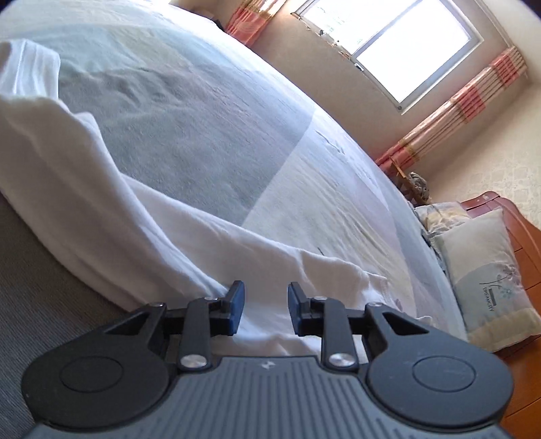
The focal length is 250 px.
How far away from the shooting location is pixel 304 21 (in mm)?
1702

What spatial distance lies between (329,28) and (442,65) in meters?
1.149

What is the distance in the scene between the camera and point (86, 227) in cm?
9.9

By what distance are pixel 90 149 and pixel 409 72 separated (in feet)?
8.634

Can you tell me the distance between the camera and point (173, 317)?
89 mm

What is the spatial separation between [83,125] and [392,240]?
22.16 inches

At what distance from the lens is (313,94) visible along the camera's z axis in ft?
6.664

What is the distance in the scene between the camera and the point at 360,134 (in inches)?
83.71

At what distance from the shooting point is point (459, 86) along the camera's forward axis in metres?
1.590

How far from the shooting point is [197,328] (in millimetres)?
78

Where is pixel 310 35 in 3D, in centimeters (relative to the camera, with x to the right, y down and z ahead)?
(38.1, -172.9, 175.4)

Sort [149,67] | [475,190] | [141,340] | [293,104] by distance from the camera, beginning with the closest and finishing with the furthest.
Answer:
[141,340] → [149,67] → [293,104] → [475,190]

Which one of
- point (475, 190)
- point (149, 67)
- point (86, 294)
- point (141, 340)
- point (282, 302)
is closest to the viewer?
point (141, 340)

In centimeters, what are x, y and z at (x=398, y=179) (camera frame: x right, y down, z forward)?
(97.1, -36.7, 167.7)

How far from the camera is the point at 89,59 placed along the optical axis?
0.189 m

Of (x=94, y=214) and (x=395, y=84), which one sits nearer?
(x=94, y=214)

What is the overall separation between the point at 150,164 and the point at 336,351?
17.9 cm

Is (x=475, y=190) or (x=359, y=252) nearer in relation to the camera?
(x=359, y=252)

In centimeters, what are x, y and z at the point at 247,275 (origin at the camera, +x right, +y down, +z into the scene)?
(-1.4, 3.2, 16.8)

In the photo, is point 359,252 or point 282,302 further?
point 359,252

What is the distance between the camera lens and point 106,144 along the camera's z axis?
15.4 cm

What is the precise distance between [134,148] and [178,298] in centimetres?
12.8

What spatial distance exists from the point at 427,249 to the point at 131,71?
43.15 inches
